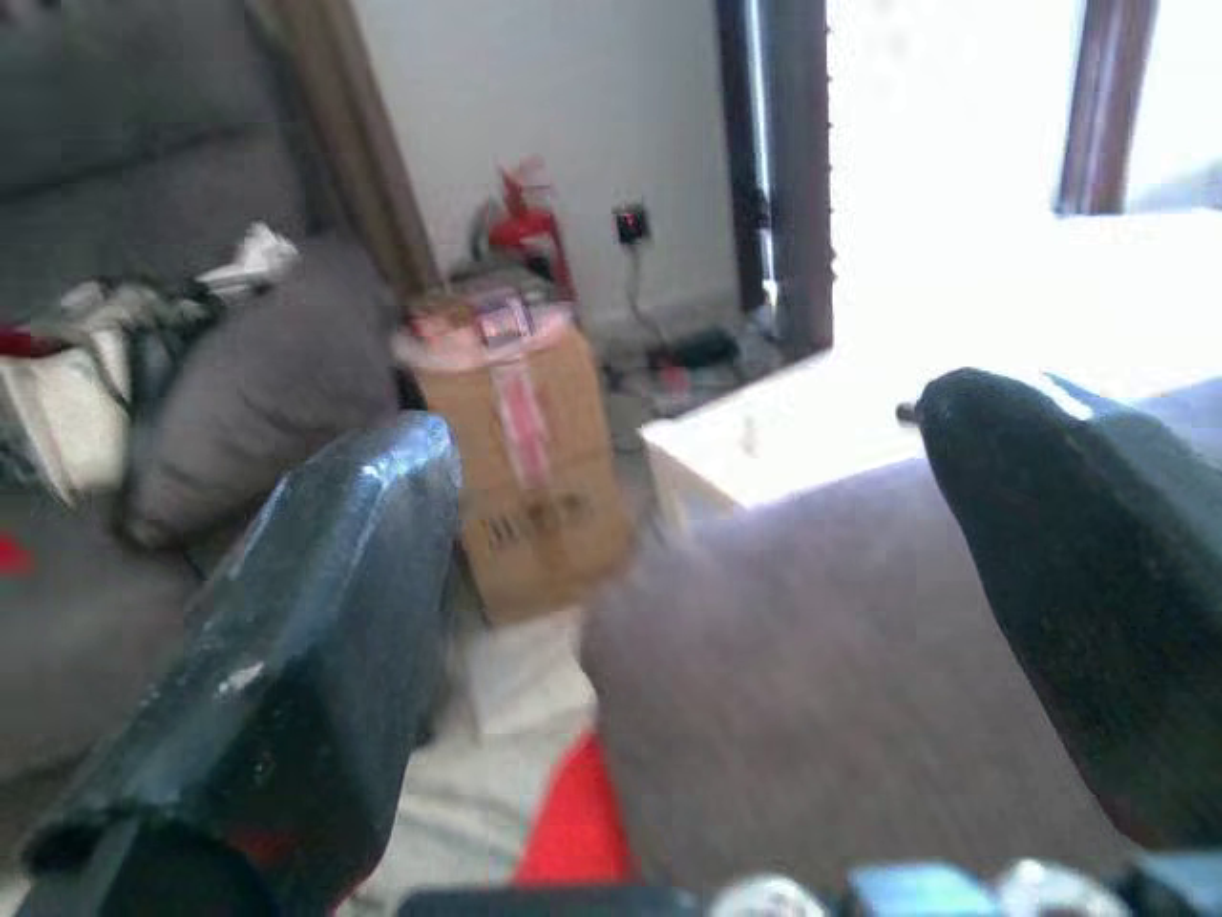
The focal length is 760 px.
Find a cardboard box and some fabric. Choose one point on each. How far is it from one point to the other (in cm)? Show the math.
Cardboard box: at (541, 545), depth ≈ 111.5 cm
Fabric: at (821, 707), depth ≈ 31.3 cm
Gap in the image plane ≈ 19.1 cm
Depth gap = 111.5 - 31.3 = 80.2 cm
Straight-line distance = sqrt(gap in the image plane^2 + depth gap^2) = sqrt(19.1^2 + 80.2^2) = 82.4 cm
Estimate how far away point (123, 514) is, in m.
0.756
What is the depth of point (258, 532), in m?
0.069
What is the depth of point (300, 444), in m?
0.734
